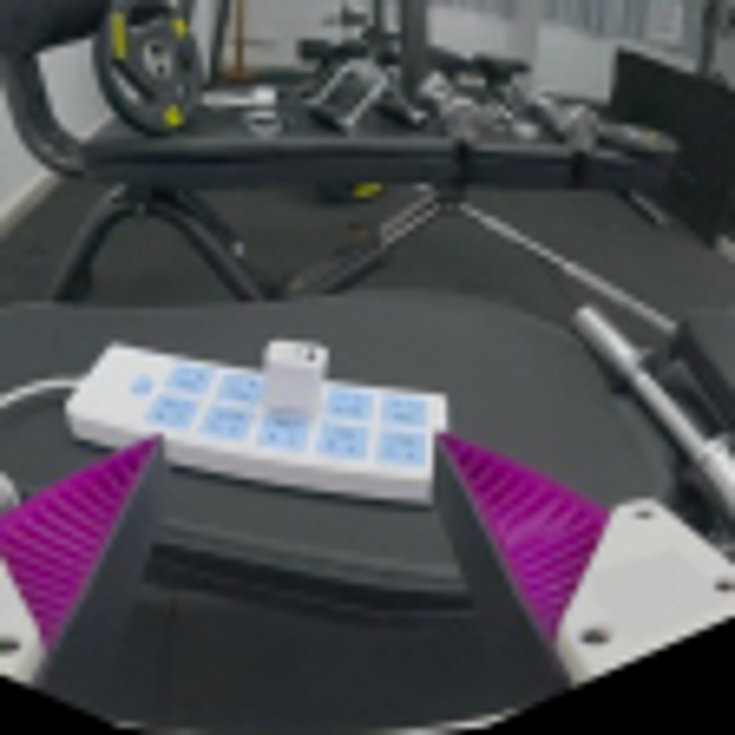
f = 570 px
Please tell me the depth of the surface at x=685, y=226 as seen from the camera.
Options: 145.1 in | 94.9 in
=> 94.9 in
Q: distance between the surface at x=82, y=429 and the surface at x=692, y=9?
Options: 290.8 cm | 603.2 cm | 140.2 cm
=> 603.2 cm
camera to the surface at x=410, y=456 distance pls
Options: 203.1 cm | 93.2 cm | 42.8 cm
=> 42.8 cm
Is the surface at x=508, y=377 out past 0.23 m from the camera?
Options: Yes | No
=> Yes
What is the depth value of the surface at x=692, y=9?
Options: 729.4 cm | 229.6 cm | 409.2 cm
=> 409.2 cm
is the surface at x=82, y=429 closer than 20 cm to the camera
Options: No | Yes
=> No
